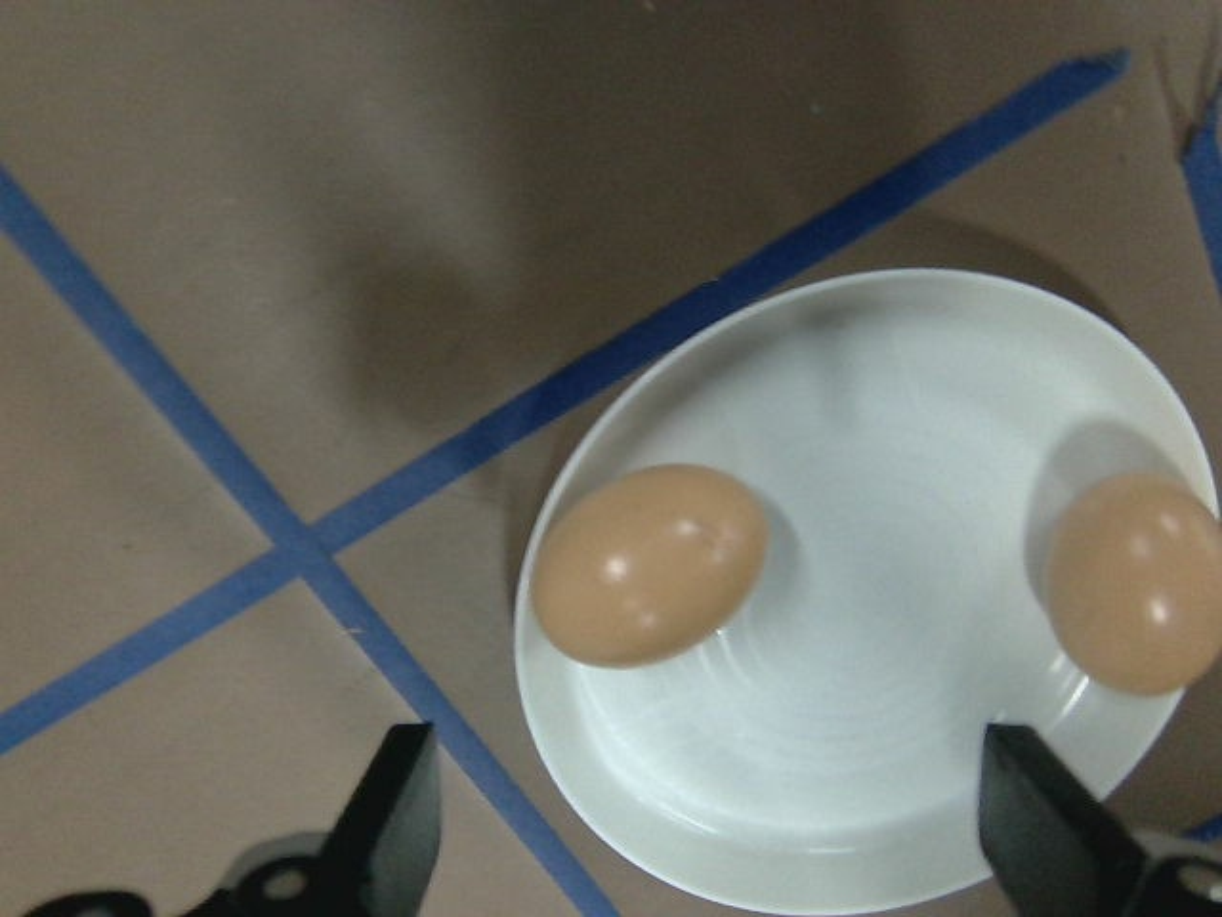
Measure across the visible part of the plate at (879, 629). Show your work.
True span ≈ 18.2 cm
Edges: (565, 795), (1167, 382)
Span in the image = sqrt((1167 - 565)^2 + (795 - 382)^2) = 730 px
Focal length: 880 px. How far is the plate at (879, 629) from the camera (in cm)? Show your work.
Distance = focal length * true span / span in the image = 880 * 18.2 / 730 = 21.9 cm
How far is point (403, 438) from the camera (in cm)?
21.4
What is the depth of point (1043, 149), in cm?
20.4
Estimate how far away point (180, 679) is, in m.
0.231
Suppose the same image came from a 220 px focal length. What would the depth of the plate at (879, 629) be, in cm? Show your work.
Distance = focal length * true span / span in the image = 220 * 18.2 / 730 = 5.5 cm
